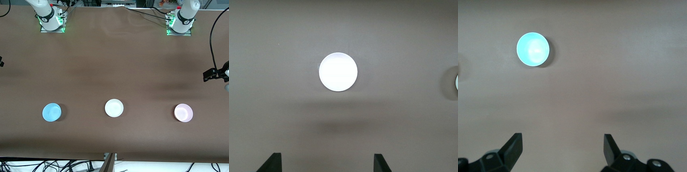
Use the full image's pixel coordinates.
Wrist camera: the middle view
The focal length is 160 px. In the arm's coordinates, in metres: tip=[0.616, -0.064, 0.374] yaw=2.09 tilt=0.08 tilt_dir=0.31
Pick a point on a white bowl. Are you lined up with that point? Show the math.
White bowl: pixel (338, 72)
Where the gripper would land: (337, 96)
Offset right in the image: about 0.004 m
Offset up in the image: about 0.084 m
Image right, in the arm's axes = (cos(yaw), sin(yaw)) = (cos(2.09), sin(2.09)) = (-0.496, 0.868)
Image up, in the arm's axes = (-sin(yaw), cos(yaw)) = (-0.868, -0.496)
Move = offset right * image right + offset up * image up = 0.004 * (-0.496, 0.868) + 0.084 * (-0.868, -0.496) = (-0.075, -0.038) m
Target = tip + move = (0.616, -0.064) + (-0.075, -0.038) = (0.541, -0.102) m
Distance to move = sqrt((-0.075)^2 + (-0.038)^2) = 0.084 m
Lined up (within 0.02 m)? 0.084 >= 0.02, so no
